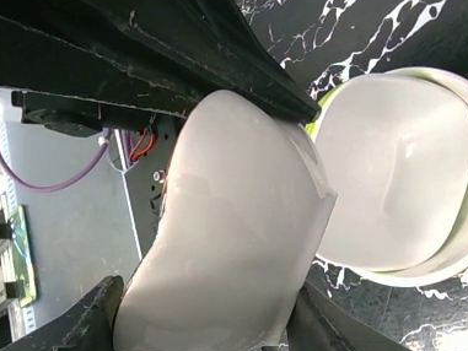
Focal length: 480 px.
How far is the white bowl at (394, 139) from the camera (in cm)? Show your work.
Physical size ≈ 10.0 cm
Edge pixels: (394, 76), (394, 269)
Size in pixels = 269 - 76 = 193 px
Depth = focal length · physical size / size in pixels = 480 · 10.0 / 193 = 24.9 cm
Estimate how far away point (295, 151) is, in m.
0.129
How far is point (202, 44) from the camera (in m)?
0.120
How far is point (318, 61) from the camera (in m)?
0.362
